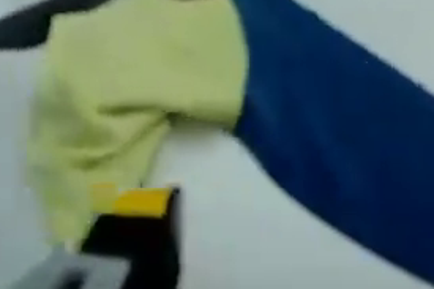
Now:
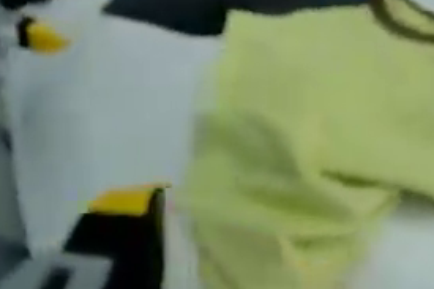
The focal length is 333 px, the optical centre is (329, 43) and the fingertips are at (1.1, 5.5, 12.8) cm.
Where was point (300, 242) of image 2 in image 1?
[82, 167]
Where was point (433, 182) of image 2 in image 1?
[190, 103]
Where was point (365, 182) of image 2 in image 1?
[136, 115]
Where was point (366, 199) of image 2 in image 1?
[134, 127]
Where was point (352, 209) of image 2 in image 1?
[121, 136]
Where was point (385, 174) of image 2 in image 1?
[153, 105]
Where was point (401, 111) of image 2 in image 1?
[174, 56]
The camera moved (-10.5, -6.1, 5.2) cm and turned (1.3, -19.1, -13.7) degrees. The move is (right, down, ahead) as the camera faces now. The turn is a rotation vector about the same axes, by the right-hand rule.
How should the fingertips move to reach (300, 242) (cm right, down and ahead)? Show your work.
Same point in image 1: (82, 167)
Lens distortion: too large to triangulate
Estimated depth ≈ 19.3 cm
Right of the camera ≈ -2.0 cm
Down from the camera ≈ 13.3 cm
From the fingertips = (right, down, depth) − fingertips = (-2.0, 13.3, 19.3) − (1.1, 5.5, 12.8) = (-3.1, 7.8, 6.5) cm
Between the fingers? no
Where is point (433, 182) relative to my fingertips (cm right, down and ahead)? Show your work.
Same point in image 1: (190, 103)
Lens distortion: too large to triangulate
Estimated depth ≈ 21.4 cm
Right of the camera ≈ 7.3 cm
Down from the camera ≈ 9.9 cm
From the fingertips = (right, down, depth) − fingertips = (7.3, 9.9, 21.4) − (1.1, 5.5, 12.8) = (6.2, 4.4, 8.6) cm
Between the fingers? no
